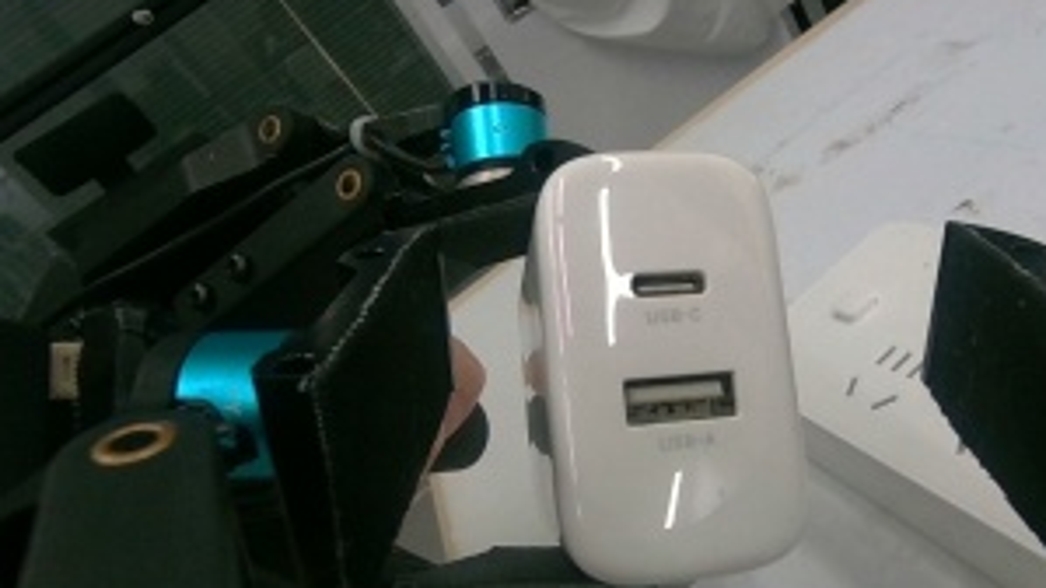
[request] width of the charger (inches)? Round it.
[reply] 1
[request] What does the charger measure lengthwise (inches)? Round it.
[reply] 2
